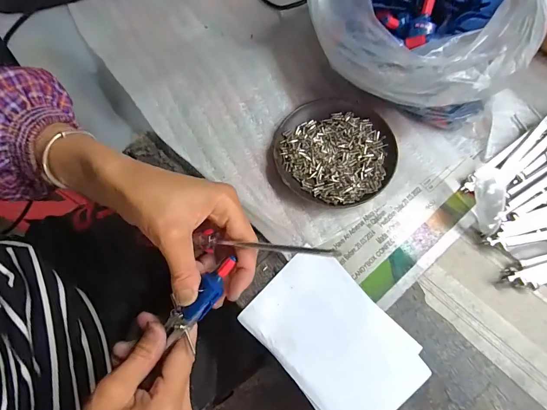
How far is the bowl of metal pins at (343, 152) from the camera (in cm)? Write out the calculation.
Edges: (272, 152), (398, 152)
Actual size ≈ 12.7 cm
Size in pixels = 398 - 272 = 126 px
Focal length ≈ 340 px
Distance from the camera = focal length * actual size / size in pixels = 340 * 12.7 / 126 = 34.3 cm
